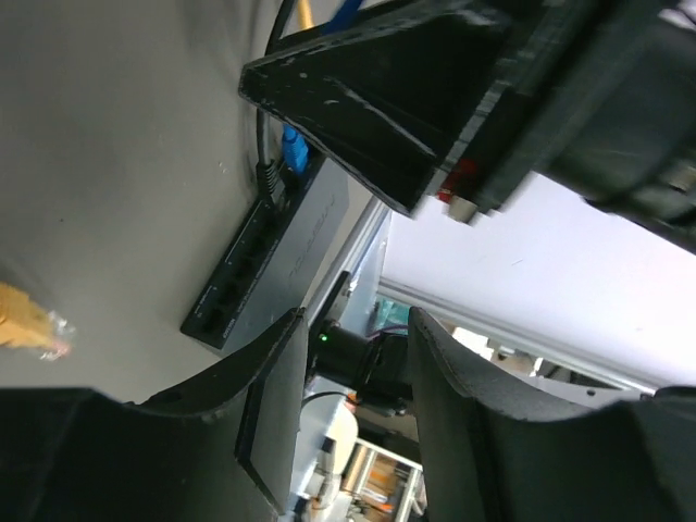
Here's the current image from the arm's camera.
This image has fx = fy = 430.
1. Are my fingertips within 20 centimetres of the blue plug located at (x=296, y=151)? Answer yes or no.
Yes
